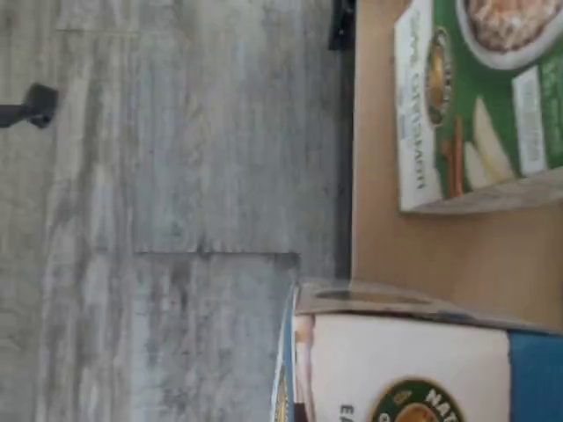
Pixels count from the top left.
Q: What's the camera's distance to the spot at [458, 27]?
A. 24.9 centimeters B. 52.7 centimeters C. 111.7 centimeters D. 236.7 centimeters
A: A
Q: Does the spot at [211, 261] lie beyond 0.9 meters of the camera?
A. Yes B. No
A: B
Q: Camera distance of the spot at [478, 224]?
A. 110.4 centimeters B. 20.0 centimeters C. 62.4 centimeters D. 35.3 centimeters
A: D
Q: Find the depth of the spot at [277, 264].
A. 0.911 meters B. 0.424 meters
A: B
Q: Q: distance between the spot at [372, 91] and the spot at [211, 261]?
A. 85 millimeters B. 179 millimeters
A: B
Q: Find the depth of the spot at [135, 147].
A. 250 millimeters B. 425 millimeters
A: B
